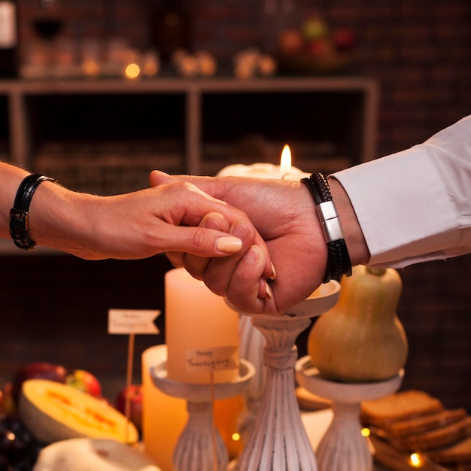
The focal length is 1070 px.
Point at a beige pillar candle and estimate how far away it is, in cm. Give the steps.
Location: (159, 413)
Edge pixels: (152, 347), (167, 470)
Apparent size = sqrt((167 - 152)**2 + (470 - 347)**2) = 124 px
Actual size ~ 11.5 cm
Depth = focal length * actual size / apparent size = 1070 * 11.5 / 124 = 99.2 cm
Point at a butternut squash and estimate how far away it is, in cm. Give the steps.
Location: (362, 329)
Edge pixels: (342, 380), (383, 268)
Apparent size = sqrt((383 - 342)**2 + (380 - 268)**2) = 119 px
Actual size ~ 10.4 cm
Depth = focal length * actual size / apparent size = 1070 * 10.4 / 119 = 93.5 cm
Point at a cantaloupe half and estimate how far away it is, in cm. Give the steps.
Location: (70, 414)
Edge pixels: (20, 400), (138, 433)
Apparent size = sqrt((138 - 20)**2 + (433 - 400)**2) = 123 px
Actual size ~ 11.6 cm
Depth = focal length * actual size / apparent size = 1070 * 11.6 / 123 = 100.9 cm
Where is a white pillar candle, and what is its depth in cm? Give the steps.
Location: (199, 331)
Edge pixels: (180, 268), (216, 382)
Apparent size = sqrt((216 - 180)**2 + (382 - 268)**2) = 120 px
Actual size ~ 10.1 cm
Depth = focal length * actual size / apparent size = 1070 * 10.1 / 120 = 90.1 cm
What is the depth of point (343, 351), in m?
0.925
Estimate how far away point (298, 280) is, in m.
0.897
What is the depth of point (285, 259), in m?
0.933
